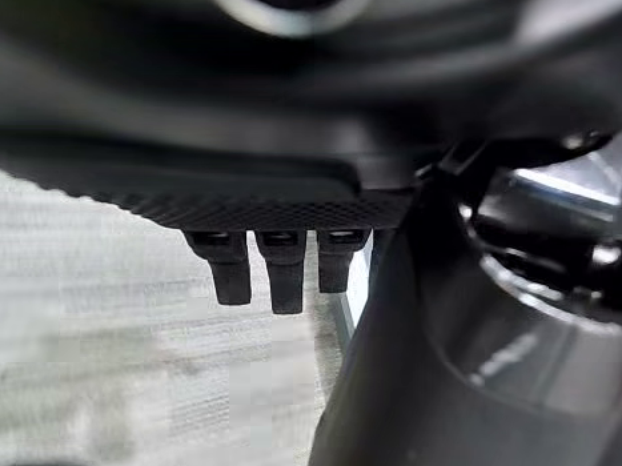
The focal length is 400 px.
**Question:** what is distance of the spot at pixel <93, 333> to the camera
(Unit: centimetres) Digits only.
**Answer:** 55.1

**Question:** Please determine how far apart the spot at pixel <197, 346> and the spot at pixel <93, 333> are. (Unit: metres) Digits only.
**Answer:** 0.135

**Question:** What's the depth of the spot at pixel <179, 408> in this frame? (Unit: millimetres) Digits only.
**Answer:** 557

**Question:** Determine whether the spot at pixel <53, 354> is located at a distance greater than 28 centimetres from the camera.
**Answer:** Yes

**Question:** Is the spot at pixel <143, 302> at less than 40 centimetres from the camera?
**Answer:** No

